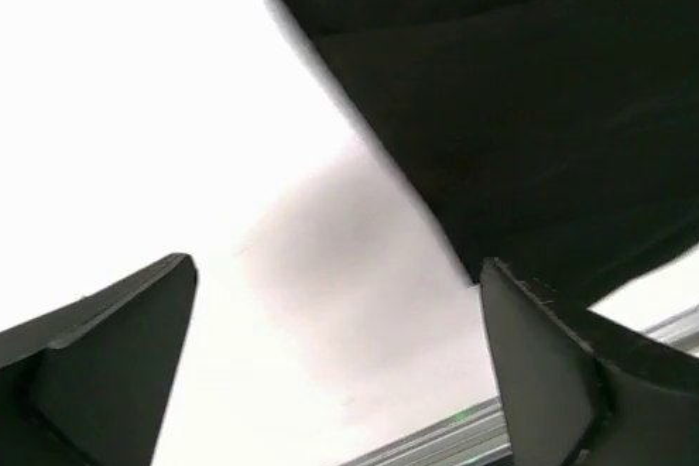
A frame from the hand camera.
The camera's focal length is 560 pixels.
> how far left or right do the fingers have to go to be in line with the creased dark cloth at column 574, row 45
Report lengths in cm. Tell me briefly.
11.5 cm to the right.
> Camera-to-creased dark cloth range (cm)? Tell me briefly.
Its depth is about 27.8 cm.
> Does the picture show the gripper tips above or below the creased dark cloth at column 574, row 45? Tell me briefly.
The gripper tips appear below the creased dark cloth at column 574, row 45 in the picture.
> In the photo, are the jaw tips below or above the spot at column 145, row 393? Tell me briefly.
The jaw tips appear above the spot at column 145, row 393 in the photo.
